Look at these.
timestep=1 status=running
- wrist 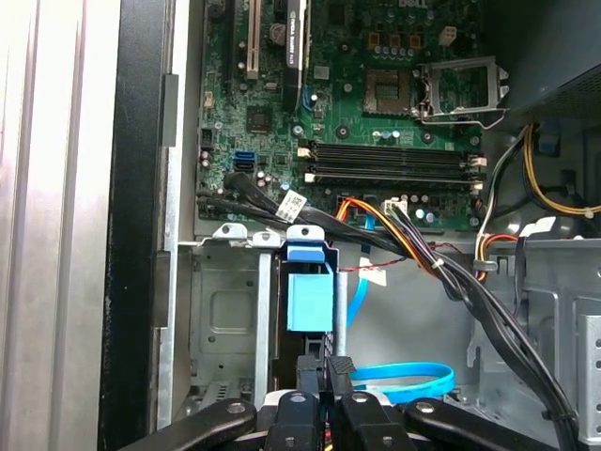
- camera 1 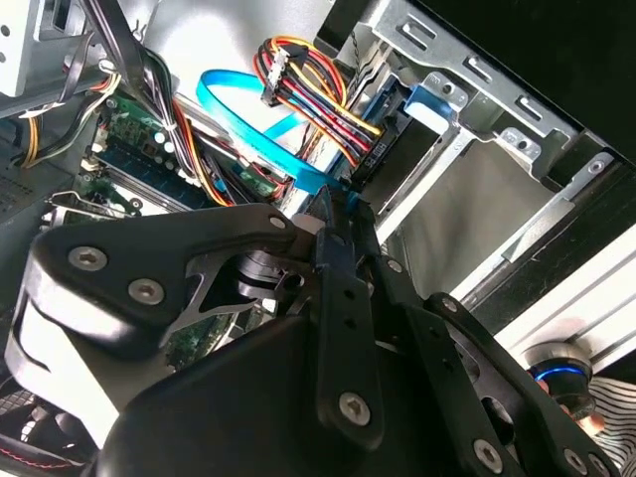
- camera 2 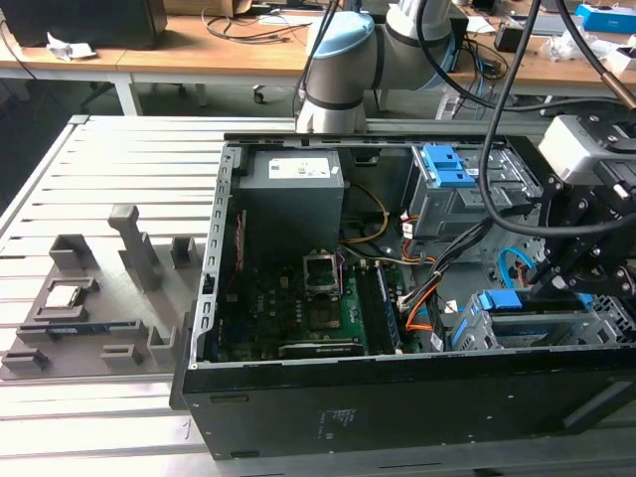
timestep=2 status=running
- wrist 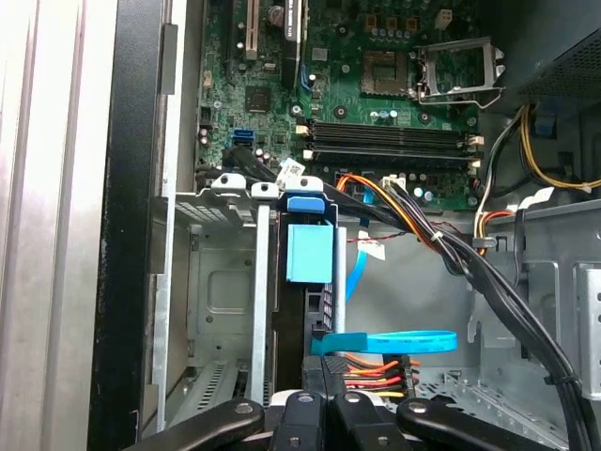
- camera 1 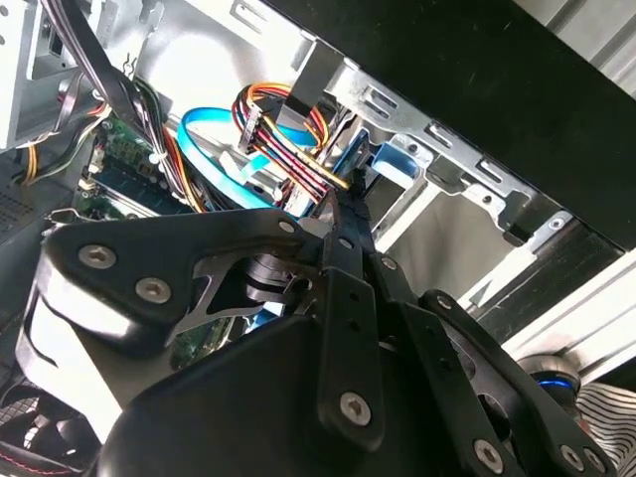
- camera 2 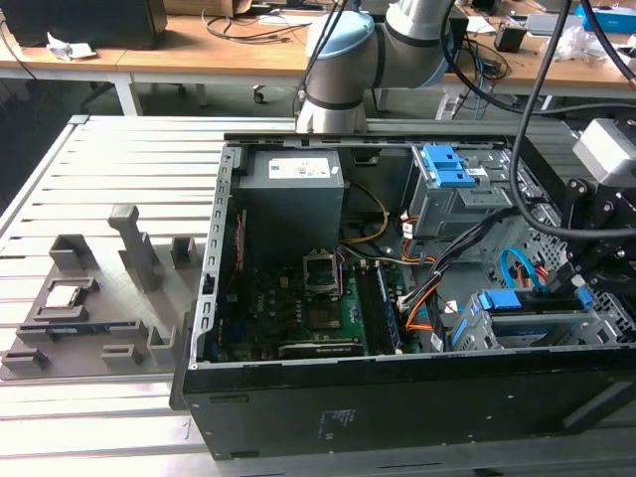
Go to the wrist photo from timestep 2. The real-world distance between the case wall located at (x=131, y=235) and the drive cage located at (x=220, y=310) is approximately 182 millimetres.
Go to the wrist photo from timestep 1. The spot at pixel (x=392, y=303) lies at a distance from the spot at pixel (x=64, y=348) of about 289 millimetres.
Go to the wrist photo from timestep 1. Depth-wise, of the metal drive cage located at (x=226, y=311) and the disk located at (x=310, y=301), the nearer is the disk.
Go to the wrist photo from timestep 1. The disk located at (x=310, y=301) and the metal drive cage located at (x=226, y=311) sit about 169 millimetres from each other.
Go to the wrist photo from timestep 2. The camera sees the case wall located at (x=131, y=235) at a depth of 149 millimetres.
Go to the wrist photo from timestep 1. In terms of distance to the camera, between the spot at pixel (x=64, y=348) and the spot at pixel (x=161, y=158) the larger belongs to the spot at pixel (x=64, y=348).
